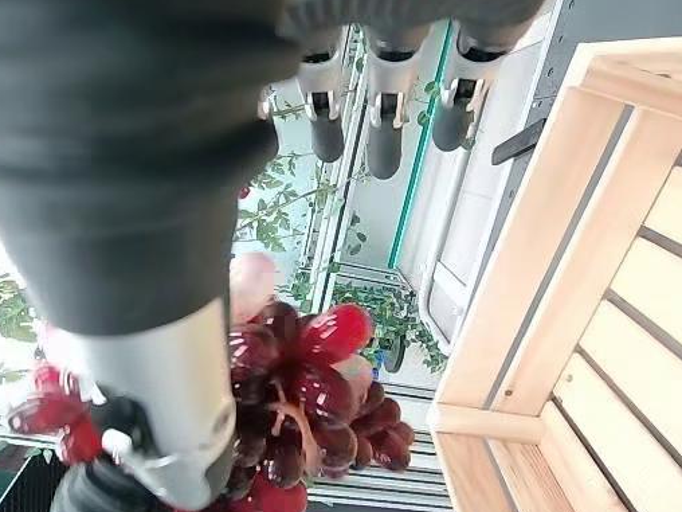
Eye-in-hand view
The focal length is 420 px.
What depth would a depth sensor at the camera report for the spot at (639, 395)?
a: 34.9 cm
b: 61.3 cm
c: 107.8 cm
a
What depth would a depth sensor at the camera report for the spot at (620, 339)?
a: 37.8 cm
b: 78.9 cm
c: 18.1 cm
a
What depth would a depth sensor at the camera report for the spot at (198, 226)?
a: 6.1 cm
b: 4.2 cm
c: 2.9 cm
a
